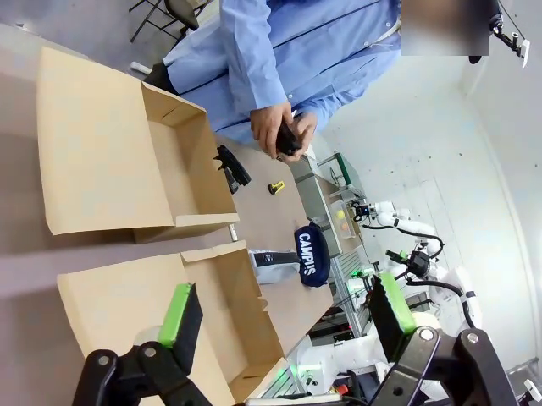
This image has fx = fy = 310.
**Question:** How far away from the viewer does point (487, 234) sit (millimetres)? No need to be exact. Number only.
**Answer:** 2782

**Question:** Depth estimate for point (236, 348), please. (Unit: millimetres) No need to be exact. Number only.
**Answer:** 549

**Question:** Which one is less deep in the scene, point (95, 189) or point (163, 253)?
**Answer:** point (95, 189)

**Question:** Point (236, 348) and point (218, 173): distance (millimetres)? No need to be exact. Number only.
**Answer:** 341

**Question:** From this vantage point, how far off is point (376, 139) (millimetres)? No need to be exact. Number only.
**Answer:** 3443

